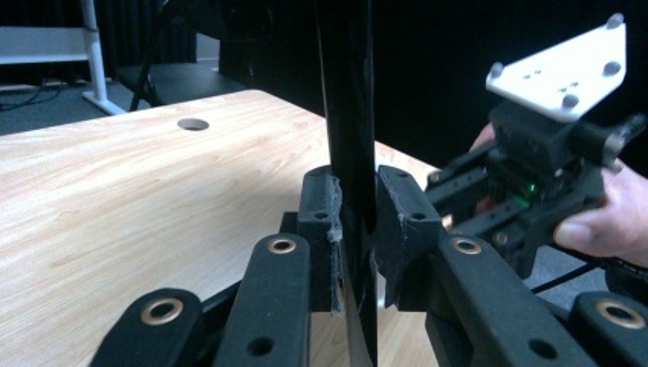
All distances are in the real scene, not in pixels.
Distance of the spot at 115,152 relative to the spot at 135,211?

approx. 0.132 m

Work out how far the spot at 135,211 is from the camera's viewpoint.

approx. 0.349 m

Who is nearer to the camera, the spot at 465,29 or the spot at 42,315?

the spot at 42,315

I want to know how far the spot at 520,135 is from the camera.

approx. 0.170 m

What is the true 3D distance from the spot at 350,150 to the spot at 158,61?

approx. 2.502 m

Depth comparison between the spot at 158,61 and the spot at 350,150: which is farther?

the spot at 158,61

Guess how far the spot at 115,152 is from the lens.

approx. 0.432 m

